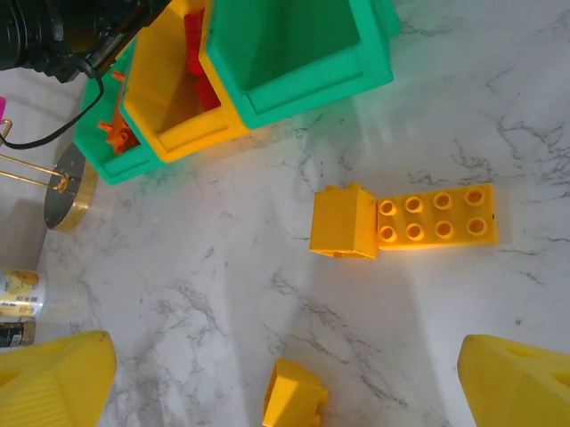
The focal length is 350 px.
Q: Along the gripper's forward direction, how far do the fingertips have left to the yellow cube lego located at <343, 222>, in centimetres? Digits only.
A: 11.8
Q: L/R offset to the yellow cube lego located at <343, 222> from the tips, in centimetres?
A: 3.3 right
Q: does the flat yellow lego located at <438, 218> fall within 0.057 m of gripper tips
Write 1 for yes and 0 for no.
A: 0
